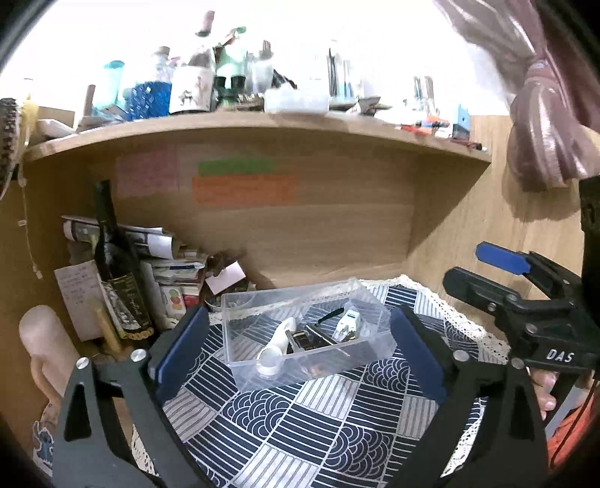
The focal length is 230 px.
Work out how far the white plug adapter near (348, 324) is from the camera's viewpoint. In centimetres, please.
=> Depth: 37.9 centimetres.
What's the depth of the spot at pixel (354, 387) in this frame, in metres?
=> Estimated at 0.282 metres.
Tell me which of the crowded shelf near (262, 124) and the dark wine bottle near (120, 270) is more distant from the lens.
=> Looks like the dark wine bottle.
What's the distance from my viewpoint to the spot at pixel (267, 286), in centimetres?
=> 51.8 centimetres or so.
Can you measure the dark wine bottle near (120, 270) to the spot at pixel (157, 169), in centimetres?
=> Best guess: 22.3 centimetres.
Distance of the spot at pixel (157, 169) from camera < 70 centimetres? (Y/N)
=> Y
